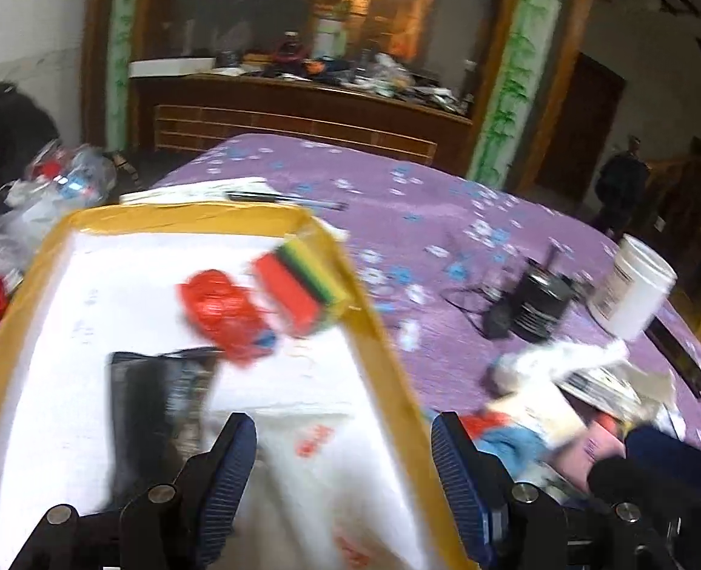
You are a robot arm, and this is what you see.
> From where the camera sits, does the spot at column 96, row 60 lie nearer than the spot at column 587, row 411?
no
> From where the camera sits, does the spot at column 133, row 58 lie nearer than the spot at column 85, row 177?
no
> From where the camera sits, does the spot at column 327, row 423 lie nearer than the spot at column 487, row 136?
yes
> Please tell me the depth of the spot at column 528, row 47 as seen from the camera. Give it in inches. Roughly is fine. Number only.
42
